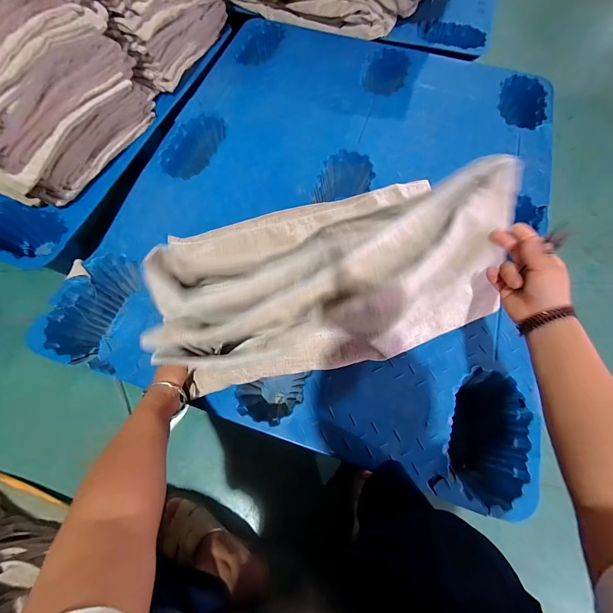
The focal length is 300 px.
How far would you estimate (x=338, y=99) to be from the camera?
2.864 ft

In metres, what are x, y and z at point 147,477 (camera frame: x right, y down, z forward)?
(-0.177, 0.190, 0.337)

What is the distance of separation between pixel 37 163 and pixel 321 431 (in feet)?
2.578

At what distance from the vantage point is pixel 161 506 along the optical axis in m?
0.335

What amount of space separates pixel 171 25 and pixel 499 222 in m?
0.912

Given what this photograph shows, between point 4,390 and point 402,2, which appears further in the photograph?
point 402,2

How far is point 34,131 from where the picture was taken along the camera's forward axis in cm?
59.9

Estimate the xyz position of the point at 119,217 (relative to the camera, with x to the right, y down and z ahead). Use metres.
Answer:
(-0.450, -0.213, 0.728)

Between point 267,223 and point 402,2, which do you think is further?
point 402,2

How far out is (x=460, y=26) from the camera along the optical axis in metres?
0.986

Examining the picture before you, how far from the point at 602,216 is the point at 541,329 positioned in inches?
46.62

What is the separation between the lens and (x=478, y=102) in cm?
87.6

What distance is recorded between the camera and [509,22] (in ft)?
4.702

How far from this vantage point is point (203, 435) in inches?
26.67

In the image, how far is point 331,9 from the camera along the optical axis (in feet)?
3.024

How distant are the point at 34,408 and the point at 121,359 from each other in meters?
0.323

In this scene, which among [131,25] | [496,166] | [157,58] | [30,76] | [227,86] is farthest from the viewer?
[227,86]

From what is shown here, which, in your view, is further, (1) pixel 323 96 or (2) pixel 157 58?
(1) pixel 323 96

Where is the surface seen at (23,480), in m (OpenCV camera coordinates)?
(-0.602, 0.370, 0.645)

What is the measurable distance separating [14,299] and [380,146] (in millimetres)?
1020

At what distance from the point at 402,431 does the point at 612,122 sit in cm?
142.8

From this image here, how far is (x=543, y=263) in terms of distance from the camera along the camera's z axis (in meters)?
0.389

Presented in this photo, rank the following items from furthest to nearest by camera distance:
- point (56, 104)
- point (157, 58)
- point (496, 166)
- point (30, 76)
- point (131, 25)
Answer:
point (157, 58) > point (131, 25) > point (56, 104) > point (30, 76) > point (496, 166)
